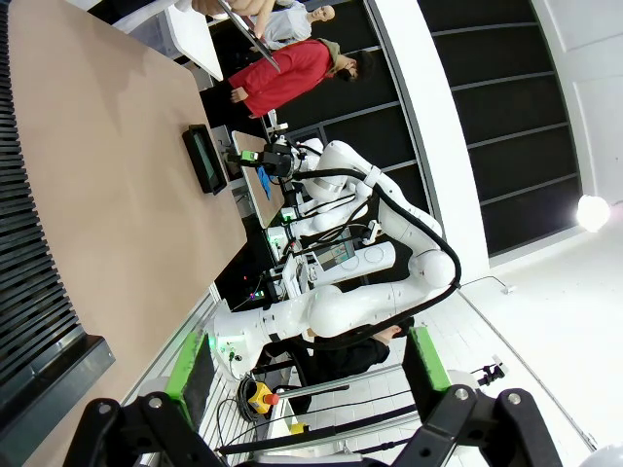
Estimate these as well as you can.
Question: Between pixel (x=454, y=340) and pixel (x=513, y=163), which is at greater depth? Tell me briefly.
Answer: Depth comparison of pixel (x=454, y=340) and pixel (x=513, y=163): the farther is pixel (x=513, y=163).

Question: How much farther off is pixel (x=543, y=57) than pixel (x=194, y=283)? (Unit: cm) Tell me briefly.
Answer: Relative to the camera, pixel (x=543, y=57) is deeper than pixel (x=194, y=283) by 349 cm.

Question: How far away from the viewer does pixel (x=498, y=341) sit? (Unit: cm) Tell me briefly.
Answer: Along the camera's viewing axis, pixel (x=498, y=341) is 335 cm out.

